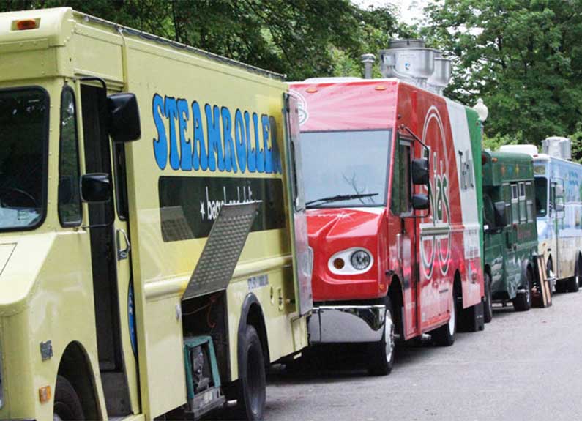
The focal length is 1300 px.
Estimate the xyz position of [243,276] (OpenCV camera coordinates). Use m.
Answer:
(-0.38, 0.53, 10.41)

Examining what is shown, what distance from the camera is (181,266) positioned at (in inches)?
354

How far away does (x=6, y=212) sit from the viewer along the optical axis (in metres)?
7.09

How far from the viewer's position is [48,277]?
6.83 metres

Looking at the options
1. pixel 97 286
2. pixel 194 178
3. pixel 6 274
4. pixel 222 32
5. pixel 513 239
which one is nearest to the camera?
pixel 6 274

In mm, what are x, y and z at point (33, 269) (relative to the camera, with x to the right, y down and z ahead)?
(-1332, 303, 6707)

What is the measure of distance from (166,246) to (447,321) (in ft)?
29.8

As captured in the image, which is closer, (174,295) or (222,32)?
(174,295)

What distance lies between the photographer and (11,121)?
722cm

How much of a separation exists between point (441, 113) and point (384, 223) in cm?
394

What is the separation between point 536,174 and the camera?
2880 centimetres

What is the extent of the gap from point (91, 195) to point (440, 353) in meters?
10.1

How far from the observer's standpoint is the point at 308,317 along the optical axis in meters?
12.9

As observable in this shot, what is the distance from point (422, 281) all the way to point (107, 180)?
342 inches

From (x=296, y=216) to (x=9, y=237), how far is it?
17.8ft

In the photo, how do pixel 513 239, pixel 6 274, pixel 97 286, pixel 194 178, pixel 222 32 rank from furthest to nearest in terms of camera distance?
pixel 513 239 > pixel 222 32 > pixel 194 178 > pixel 97 286 > pixel 6 274

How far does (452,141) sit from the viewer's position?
1806cm

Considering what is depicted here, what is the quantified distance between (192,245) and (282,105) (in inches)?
121

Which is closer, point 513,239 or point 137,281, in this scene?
point 137,281

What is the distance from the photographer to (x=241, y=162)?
34.8 feet

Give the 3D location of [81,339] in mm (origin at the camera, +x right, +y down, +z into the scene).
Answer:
(-1171, 720, 7254)

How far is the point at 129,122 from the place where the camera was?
7504 millimetres

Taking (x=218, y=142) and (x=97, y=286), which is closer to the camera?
(x=97, y=286)
